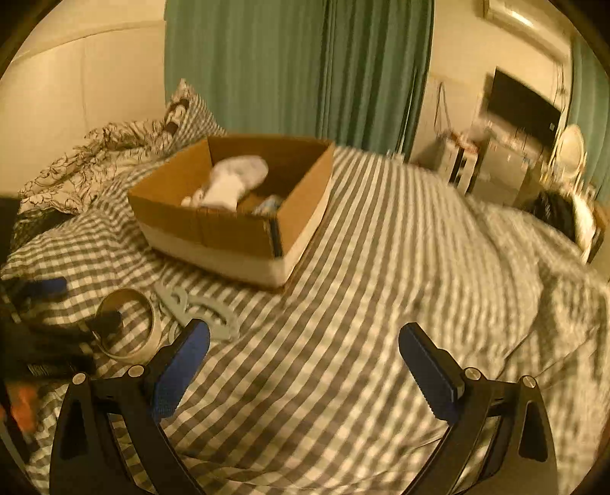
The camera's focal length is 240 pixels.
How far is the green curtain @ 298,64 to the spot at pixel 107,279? 186.2 cm.
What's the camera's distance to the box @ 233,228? 19.9 cm.
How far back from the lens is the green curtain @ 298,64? 139.6 cm.
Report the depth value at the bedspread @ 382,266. 27.9 cm.
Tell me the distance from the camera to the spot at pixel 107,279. 22.4 cm.
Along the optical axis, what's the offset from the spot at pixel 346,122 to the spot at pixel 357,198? -159.5 cm.
